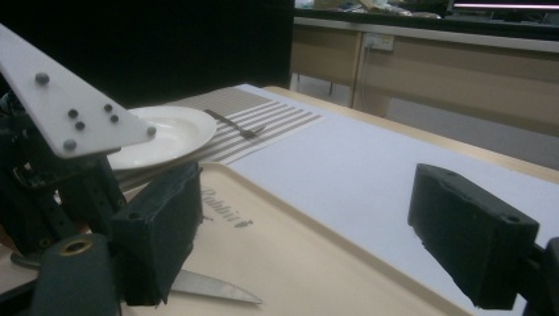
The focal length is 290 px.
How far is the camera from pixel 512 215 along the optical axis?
0.069m

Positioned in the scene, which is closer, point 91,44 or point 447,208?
point 447,208

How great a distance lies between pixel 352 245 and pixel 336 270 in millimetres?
28

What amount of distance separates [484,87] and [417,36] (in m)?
0.341

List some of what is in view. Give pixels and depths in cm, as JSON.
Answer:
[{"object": "blade", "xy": [212, 285], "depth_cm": 23.5}]

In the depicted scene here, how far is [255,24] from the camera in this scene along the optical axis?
0.906 meters

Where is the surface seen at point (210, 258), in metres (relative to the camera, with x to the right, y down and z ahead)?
(-0.063, 0.092, 0.261)

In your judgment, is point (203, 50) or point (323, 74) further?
point (323, 74)

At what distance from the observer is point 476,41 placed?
1068 millimetres

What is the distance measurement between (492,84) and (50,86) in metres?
1.396

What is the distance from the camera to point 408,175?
0.391 m

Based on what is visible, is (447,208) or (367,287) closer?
(447,208)

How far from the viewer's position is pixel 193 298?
0.227 metres

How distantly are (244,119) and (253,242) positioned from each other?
320 mm

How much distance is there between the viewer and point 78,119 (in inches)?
5.96

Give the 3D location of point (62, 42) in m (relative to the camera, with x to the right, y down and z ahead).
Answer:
(-0.424, -0.226, 0.558)

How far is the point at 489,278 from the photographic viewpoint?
0.071 meters

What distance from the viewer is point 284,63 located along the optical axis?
108.8 cm
